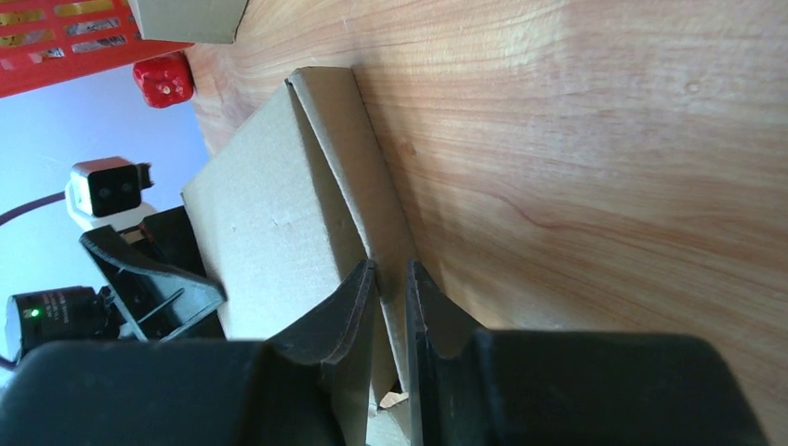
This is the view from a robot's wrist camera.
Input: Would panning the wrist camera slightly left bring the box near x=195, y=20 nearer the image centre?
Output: yes
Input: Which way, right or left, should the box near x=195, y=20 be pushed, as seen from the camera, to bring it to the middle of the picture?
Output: right
